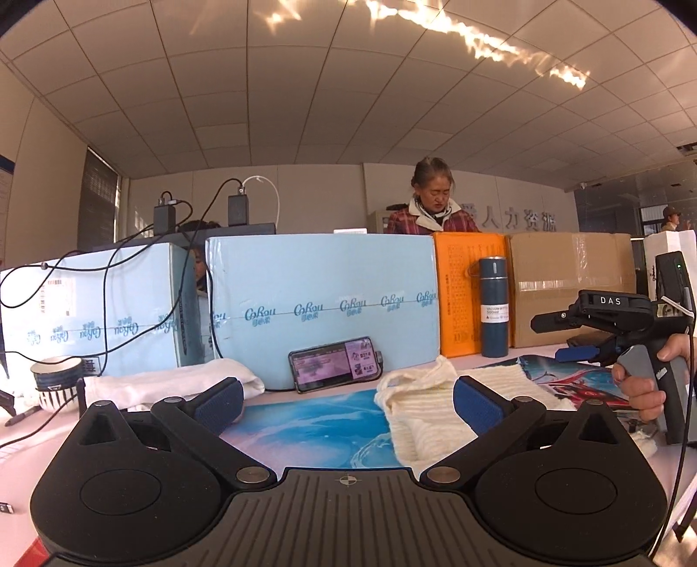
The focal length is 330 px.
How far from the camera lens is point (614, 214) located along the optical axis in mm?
4329

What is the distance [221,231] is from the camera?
56.8 cm

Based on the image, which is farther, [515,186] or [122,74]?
[515,186]

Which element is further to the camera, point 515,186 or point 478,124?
point 515,186

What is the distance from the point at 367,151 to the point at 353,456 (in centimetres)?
428.1

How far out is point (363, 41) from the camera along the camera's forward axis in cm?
178.5

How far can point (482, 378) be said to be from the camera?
47.0 cm

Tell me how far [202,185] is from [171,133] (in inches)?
47.01

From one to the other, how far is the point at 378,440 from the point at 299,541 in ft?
1.076

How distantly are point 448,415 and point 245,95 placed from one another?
3006 mm

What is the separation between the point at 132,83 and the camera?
5.650 feet

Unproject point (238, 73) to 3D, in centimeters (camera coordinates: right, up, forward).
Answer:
(-88.6, 182.3, 202.1)

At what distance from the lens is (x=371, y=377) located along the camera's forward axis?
59.8 cm

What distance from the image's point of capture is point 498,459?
2.55 inches

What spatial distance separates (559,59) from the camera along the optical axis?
167.3 centimetres

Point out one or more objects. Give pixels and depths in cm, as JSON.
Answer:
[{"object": "printed mat", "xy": [306, 418], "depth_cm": 42.0}]

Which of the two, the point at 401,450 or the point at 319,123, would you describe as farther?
the point at 319,123

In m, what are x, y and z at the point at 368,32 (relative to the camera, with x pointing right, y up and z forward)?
(0.131, 1.859, 1.679)
